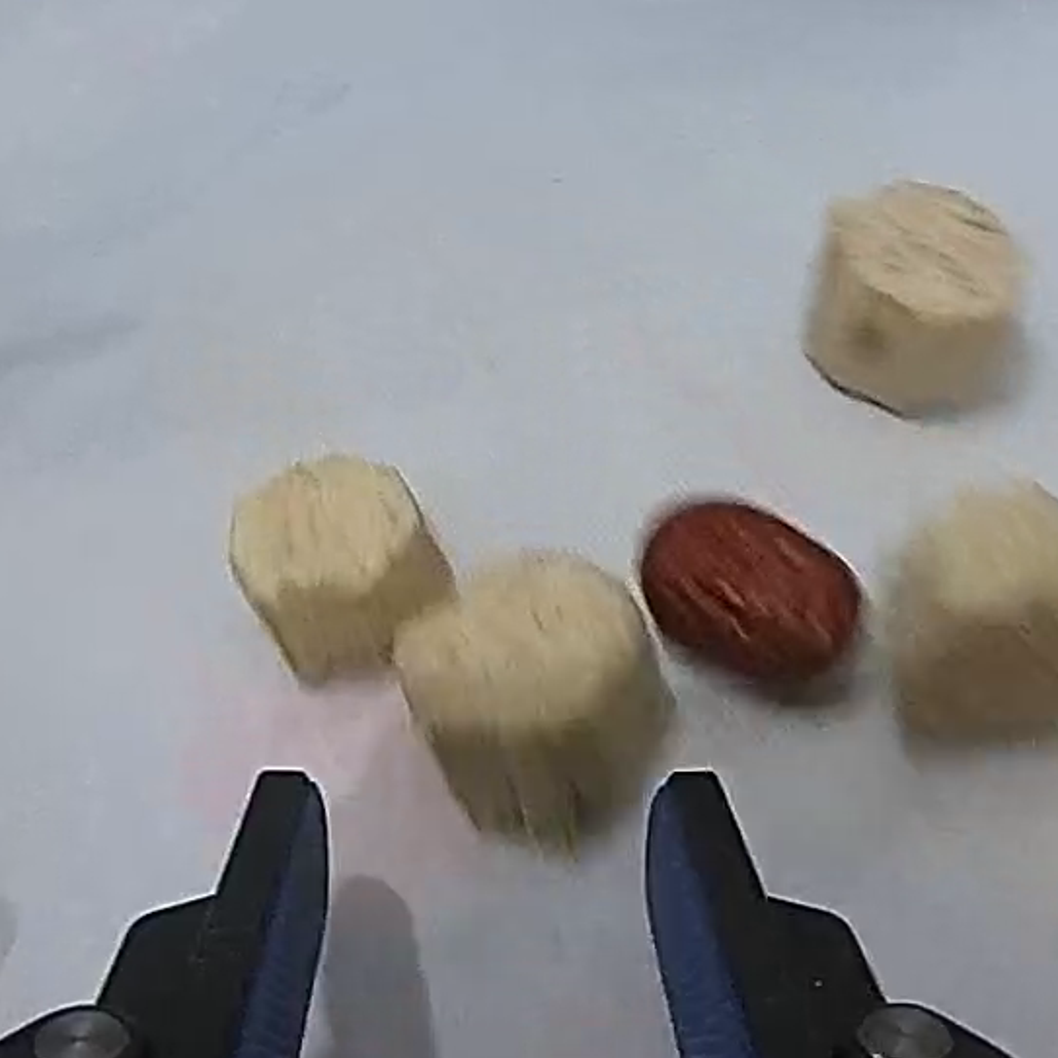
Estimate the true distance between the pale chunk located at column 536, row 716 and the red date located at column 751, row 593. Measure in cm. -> 3.0 centimetres
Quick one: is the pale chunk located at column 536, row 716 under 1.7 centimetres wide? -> no
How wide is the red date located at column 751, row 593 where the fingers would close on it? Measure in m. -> 0.020 metres
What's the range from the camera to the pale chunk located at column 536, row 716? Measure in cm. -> 12.7 centimetres
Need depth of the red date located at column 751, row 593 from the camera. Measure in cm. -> 13.7 centimetres
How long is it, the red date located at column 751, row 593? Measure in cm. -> 2.9 centimetres
